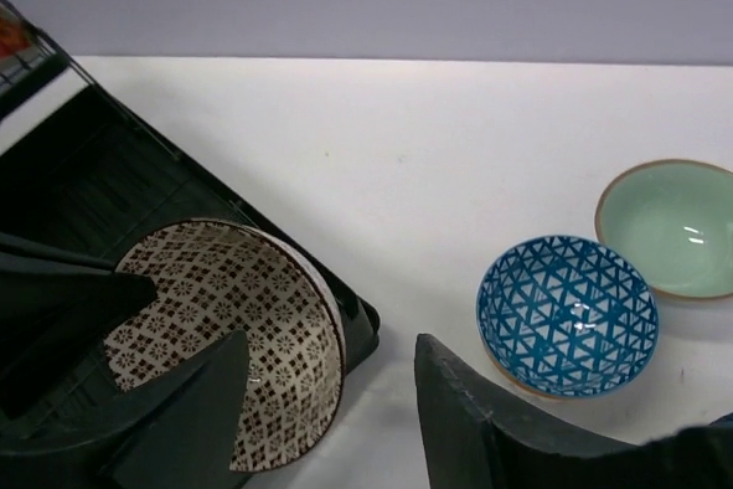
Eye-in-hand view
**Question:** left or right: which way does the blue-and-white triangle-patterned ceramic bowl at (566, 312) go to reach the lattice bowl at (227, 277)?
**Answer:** left

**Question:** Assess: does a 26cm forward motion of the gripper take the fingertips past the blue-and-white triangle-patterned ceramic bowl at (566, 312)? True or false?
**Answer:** true

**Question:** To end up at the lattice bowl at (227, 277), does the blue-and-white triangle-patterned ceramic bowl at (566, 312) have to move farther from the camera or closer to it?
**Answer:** closer

